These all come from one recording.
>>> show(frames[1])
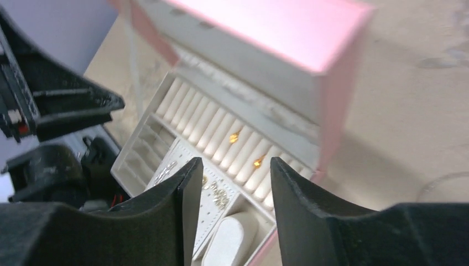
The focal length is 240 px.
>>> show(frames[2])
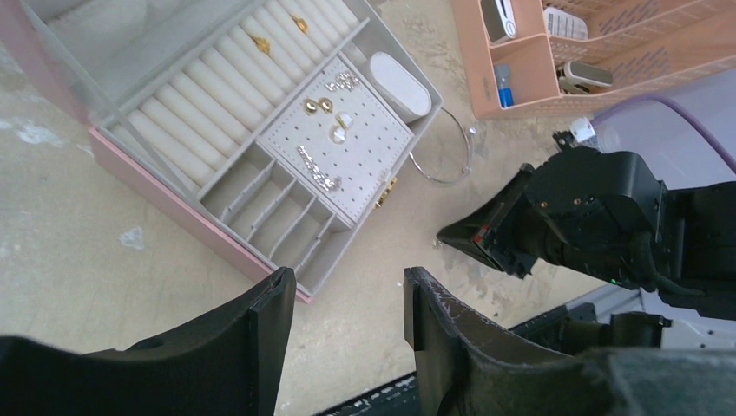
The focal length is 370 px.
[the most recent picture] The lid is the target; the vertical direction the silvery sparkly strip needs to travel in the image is up.
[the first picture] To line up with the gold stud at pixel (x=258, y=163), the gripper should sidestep right.
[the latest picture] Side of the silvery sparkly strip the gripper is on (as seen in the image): right
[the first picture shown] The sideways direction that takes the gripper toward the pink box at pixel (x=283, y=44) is right.
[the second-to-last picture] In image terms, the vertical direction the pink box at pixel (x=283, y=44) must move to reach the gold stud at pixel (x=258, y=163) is down.
